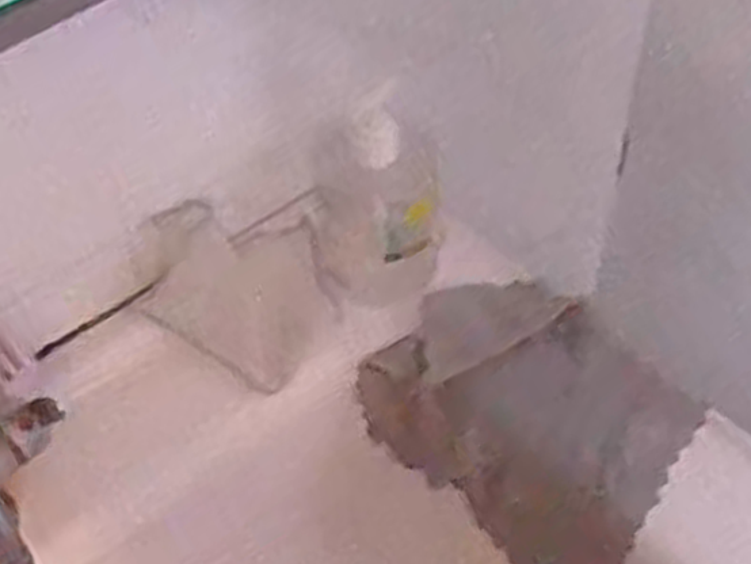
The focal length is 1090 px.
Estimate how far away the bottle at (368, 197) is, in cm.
73.3
